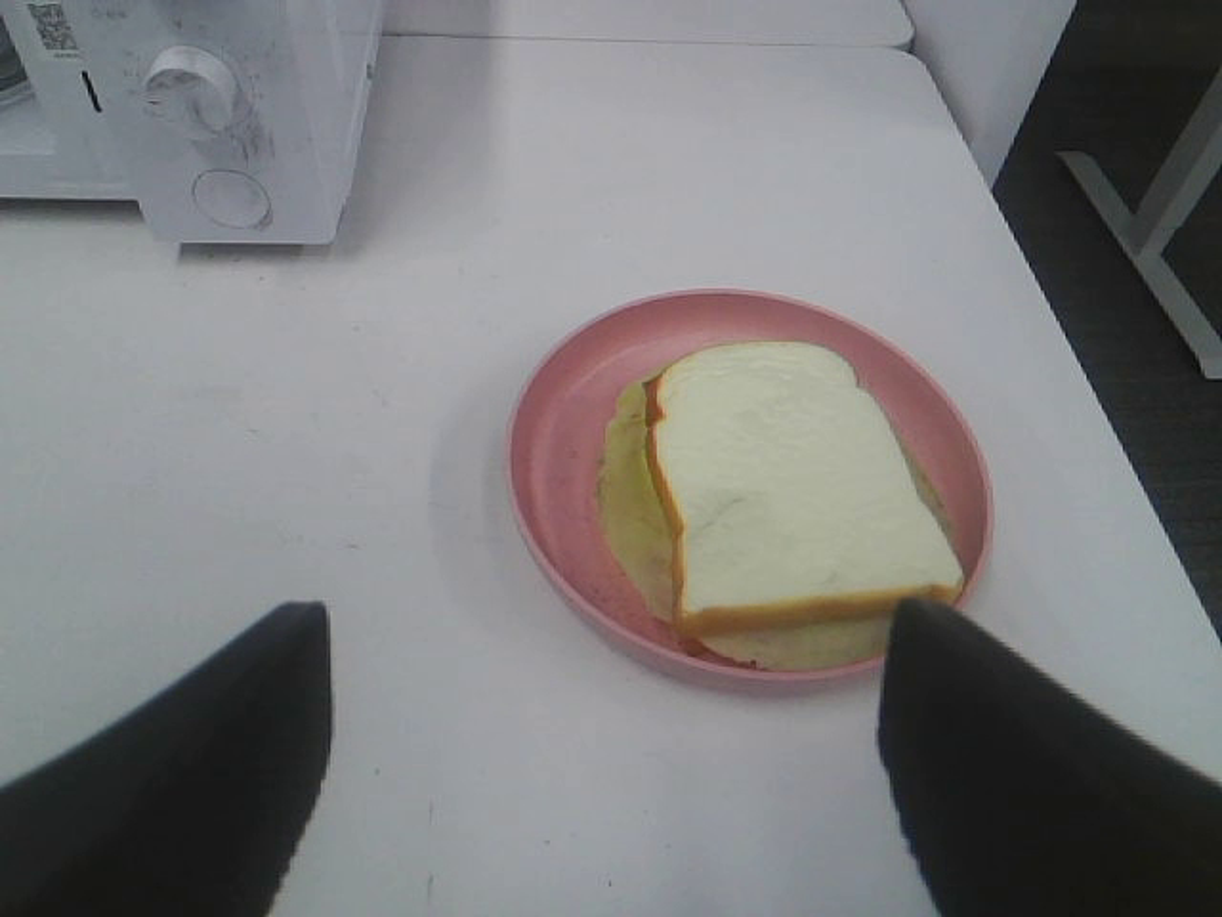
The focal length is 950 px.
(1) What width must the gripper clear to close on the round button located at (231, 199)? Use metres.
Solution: Something like 0.035 m.
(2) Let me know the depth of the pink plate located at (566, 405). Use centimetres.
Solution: 45.1 cm, roughly.
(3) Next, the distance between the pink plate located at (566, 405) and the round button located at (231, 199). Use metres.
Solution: Close to 0.200 m.
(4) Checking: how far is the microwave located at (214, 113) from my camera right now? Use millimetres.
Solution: The microwave located at (214, 113) sits about 425 mm away.
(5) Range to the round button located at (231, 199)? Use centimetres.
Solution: It's roughly 48.1 cm from the lens.
